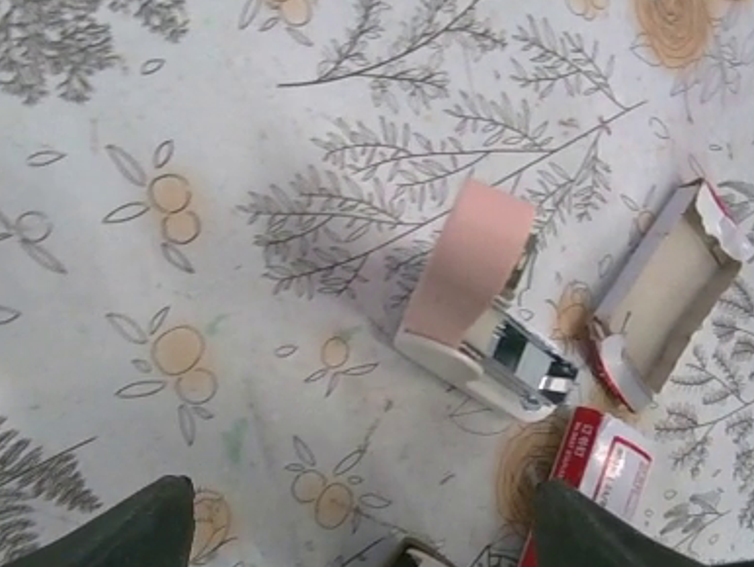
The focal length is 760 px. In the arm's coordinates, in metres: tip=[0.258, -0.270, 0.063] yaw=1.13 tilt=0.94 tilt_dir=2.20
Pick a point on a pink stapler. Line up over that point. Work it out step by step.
Pink stapler: at (458, 331)
Going straight down, the gripper lands at: (245, 456)
Offset right in the image ≈ 0.037 m
Offset up in the image ≈ 0.032 m
Image right, in the arm's axes = (cos(yaw), sin(yaw)) = (cos(1.13), sin(1.13)) = (0.427, 0.904)
Image up, in the arm's axes = (-sin(yaw), cos(yaw)) = (-0.904, 0.427)
Move = offset right × image right + offset up × image up = 0.037 × (0.427, 0.904) + 0.032 × (-0.904, 0.427) = (-0.013, 0.047) m
New position = tip + move = (0.258, -0.270) + (-0.013, 0.047) = (0.245, -0.223) m
Length of the move = √((-0.013)² + 0.047²) = 0.049 m
Lined up before the move (within 0.02 m)? 0.049 ≥ 0.02, so no
